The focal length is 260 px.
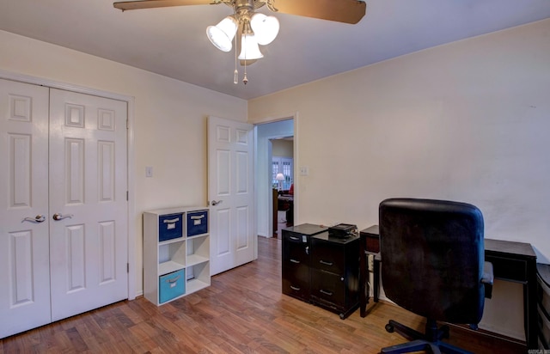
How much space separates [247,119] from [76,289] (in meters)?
2.81

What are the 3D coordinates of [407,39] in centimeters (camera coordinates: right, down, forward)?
(111, -115, 216)

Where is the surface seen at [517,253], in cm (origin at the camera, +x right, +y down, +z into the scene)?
(159, 50, 168)

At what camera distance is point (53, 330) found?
6.95 ft

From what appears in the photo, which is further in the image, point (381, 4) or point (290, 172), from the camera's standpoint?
point (290, 172)

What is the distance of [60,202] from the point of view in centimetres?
226

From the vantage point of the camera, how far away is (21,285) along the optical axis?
81.8 inches

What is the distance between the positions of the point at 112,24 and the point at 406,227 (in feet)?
8.19

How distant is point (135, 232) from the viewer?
270 cm

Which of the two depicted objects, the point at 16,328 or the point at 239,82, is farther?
the point at 239,82

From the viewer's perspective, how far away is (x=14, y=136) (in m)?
2.05

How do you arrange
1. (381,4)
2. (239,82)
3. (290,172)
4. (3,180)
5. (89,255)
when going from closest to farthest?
1. (381,4)
2. (3,180)
3. (89,255)
4. (239,82)
5. (290,172)

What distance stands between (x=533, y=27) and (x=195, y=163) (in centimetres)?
334

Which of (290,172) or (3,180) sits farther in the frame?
(290,172)

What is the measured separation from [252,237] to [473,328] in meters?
2.60

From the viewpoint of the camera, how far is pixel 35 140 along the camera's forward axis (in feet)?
7.00

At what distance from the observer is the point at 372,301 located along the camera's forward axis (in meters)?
2.62

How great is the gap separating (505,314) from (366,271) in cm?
106

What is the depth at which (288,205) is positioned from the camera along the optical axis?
21.7 feet

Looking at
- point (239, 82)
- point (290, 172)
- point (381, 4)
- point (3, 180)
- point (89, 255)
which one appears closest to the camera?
point (381, 4)

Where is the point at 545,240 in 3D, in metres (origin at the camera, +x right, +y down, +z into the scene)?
(1.97, 0.46, 1.88)

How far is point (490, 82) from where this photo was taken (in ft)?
6.79

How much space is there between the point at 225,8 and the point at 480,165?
2.30m
